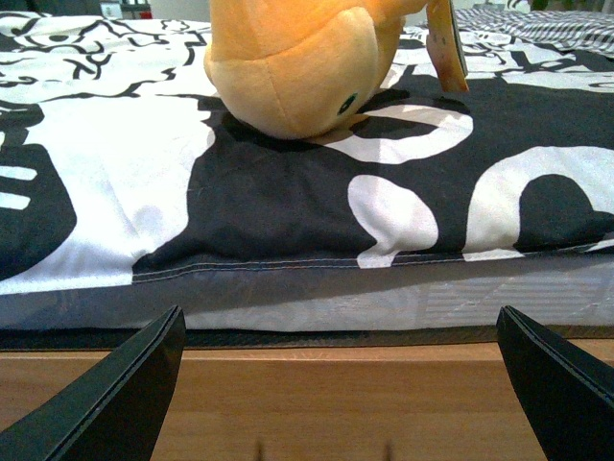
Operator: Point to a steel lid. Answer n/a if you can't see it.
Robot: n/a
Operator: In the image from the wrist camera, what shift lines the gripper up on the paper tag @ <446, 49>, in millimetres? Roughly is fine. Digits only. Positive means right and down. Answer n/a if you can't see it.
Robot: [95, -48]
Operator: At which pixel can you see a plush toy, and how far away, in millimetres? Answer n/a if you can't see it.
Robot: <298, 67>, 183 mm
